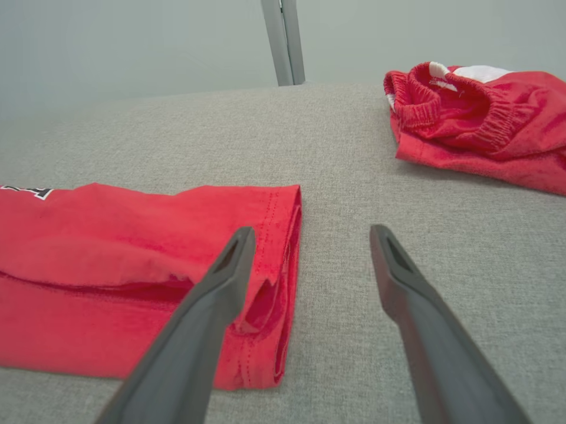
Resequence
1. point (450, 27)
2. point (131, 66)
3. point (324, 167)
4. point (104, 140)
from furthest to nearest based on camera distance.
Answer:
point (131, 66)
point (450, 27)
point (104, 140)
point (324, 167)

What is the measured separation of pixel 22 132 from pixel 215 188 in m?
0.410

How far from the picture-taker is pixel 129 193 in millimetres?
236

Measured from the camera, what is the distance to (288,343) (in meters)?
0.150

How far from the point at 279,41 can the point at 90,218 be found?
57.2cm

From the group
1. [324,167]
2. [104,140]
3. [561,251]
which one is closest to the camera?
[561,251]

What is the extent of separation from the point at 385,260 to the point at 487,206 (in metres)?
0.144

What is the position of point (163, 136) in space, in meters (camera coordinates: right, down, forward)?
(-0.129, -0.082, 0.325)

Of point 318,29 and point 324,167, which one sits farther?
point 318,29

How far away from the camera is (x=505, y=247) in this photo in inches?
6.34

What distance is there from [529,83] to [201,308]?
274 millimetres

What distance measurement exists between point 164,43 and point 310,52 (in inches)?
13.23

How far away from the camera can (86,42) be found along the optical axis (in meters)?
0.707

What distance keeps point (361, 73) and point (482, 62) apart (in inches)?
10.17

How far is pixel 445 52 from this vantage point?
1.929ft

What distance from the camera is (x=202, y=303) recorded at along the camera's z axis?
0.075 m

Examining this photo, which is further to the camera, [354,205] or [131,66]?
[131,66]

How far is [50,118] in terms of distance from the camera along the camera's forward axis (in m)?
0.463

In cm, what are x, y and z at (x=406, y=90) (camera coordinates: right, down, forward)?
(10.4, -10.2, 23.5)

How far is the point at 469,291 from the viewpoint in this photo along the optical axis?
0.490ft

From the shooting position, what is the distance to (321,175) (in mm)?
230

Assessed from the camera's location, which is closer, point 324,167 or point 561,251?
point 561,251

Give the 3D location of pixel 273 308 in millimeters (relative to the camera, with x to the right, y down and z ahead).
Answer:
(-4, 49, 150)
